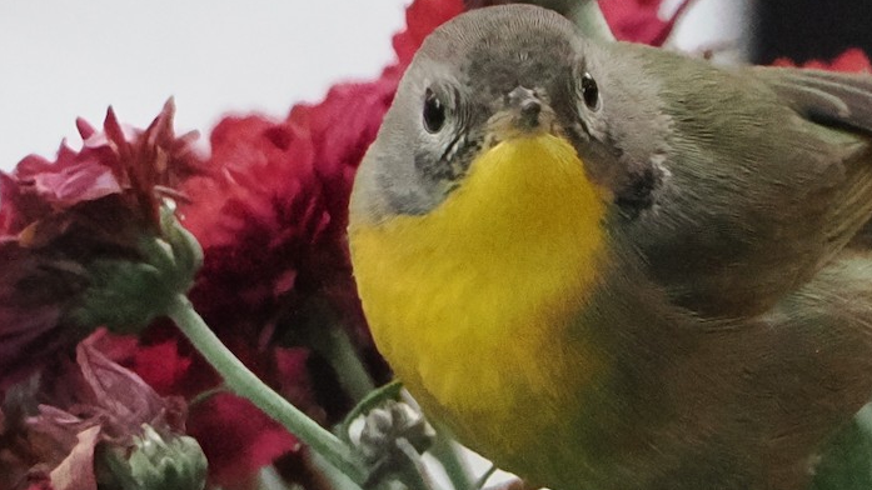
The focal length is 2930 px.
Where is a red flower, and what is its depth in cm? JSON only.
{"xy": [284, 225], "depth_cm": 26.3}
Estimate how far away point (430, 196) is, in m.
0.265
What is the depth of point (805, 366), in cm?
27.5
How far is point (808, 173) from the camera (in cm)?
29.0
